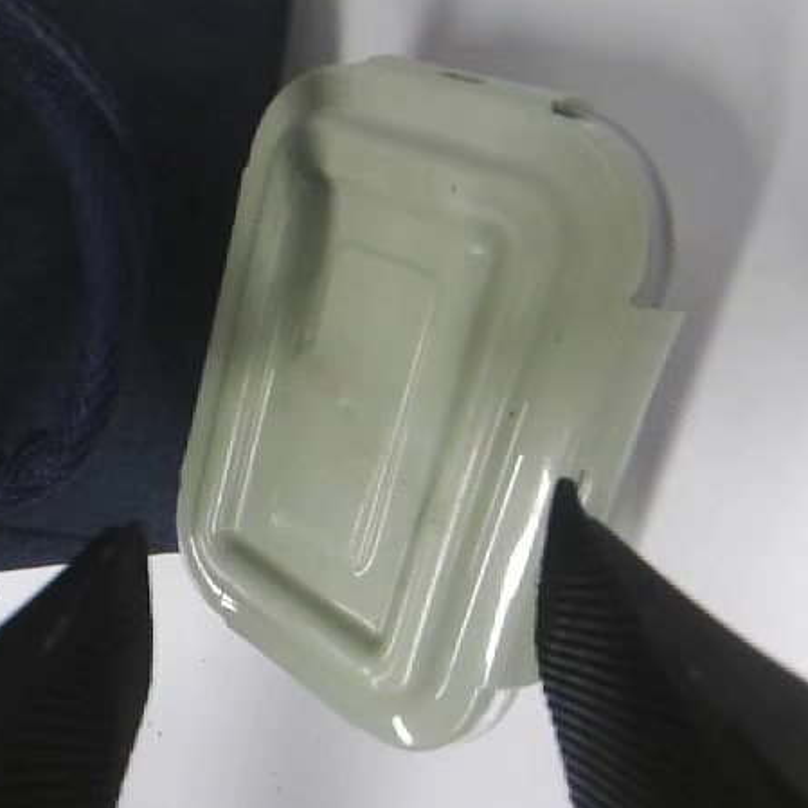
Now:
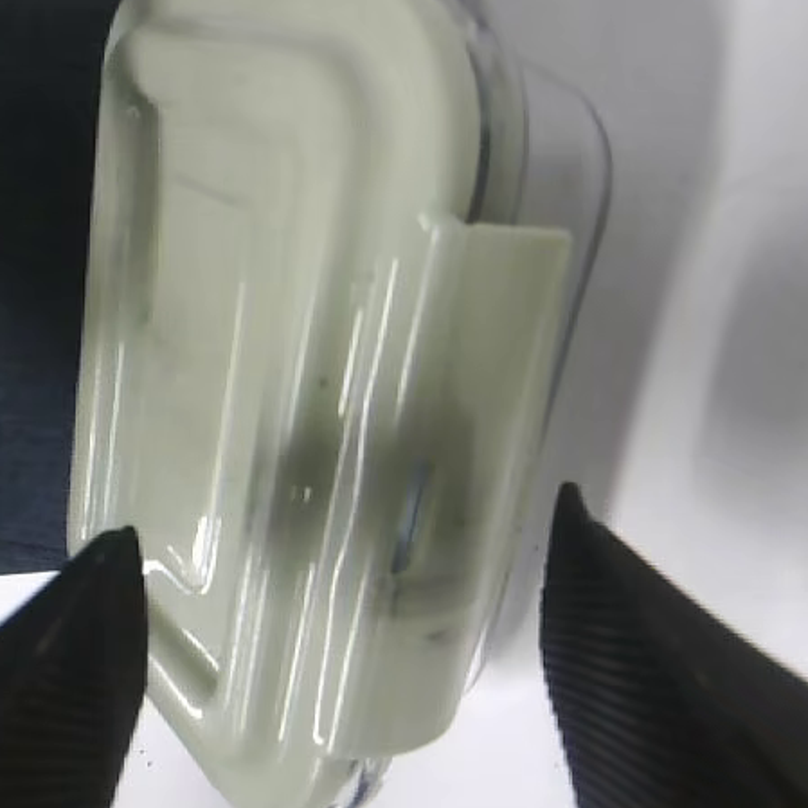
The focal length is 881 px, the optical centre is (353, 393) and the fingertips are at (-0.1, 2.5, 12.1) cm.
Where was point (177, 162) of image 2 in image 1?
[354, 231]
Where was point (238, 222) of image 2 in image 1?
[423, 286]
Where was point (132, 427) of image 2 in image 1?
[278, 438]
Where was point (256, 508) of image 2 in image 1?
[432, 506]
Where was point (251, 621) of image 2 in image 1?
[422, 593]
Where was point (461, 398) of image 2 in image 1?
[613, 428]
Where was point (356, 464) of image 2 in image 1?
[540, 475]
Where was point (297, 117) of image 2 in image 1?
[504, 220]
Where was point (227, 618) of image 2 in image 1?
[392, 592]
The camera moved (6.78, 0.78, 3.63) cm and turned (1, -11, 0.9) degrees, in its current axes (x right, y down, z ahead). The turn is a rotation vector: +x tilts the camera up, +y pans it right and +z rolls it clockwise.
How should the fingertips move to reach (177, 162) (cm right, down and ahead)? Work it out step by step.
Match in image 1: (354, 231)
Lens distortion: small
With the camera's turn undone = (354, 231) rotated by (-1, 11, -0.9) degrees = (523, 243)
Disparity in x = 523 - 177 = 346 px
Pixels from centre = 523 - 353 = 170 px
Depth = (focal length * move right - pixels from centre * move ahead) / disparity = (881 * 6.78 - 170 * 3.63) / 346 = (5973.18 - 617.1) / 346 = 5356.08 / 346 = 15.5 cm
Right of the camera = (x - centre x) * depth / focal length = (177 - 353) * 15.5 / 881 = -3.1 cm
Down from the camera = (y - centre y) * depth / focal length = (162 - 393) * 15.5 / 881 = -4.1 cm
From the fingertips = (right, down, depth) - fingertips = (-3.1, -4.1, 15.5) - (-0.1, 2.5, 12.1) = (-3.0, -6.6, 3.4) cm
Between the fingers? no
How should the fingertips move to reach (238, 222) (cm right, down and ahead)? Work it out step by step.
Match in image 1: (423, 286)
Lens distortion: small
With the camera's turn undone = (423, 286) rotated by (-1, 11, -0.9) degrees = (596, 296)
Disparity in x = 596 - 238 = 358 px
Pixels from centre = 596 - 353 = 243 px
Depth = (focal length * move right - pixels from centre * move ahead) / disparity = (881 * 6.78 - 243 * 3.63) / 358 = (5973.18 - 882.09) / 358 = 5091.09 / 358 = 14.2 cm
Right of the camera = (x - centre x) * depth / focal length = (238 - 353) * 14.2 / 881 = -1.9 cm
Down from the camera = (y - centre y) * depth / focal length = (222 - 393) * 14.2 / 881 = -2.8 cm
From the fingertips = (right, down, depth) - fingertips = (-1.9, -2.8, 14.2) - (-0.1, 2.5, 12.1) = (-1.8, -5.3, 2.1) cm
Between the fingers? no
